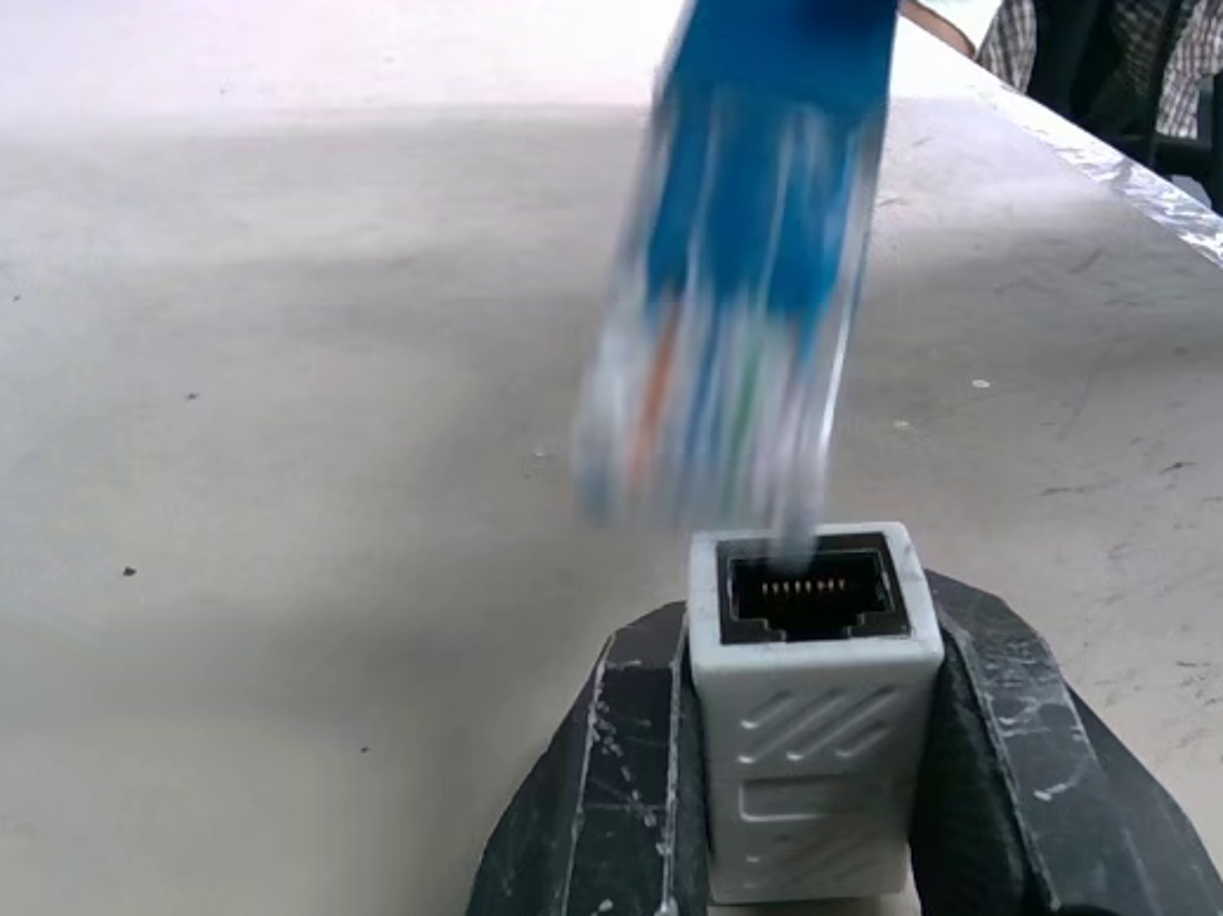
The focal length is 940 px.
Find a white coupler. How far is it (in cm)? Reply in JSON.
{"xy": [811, 733], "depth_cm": 7.8}
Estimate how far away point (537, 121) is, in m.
0.277
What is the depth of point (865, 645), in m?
0.076
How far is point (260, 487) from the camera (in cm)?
14.0
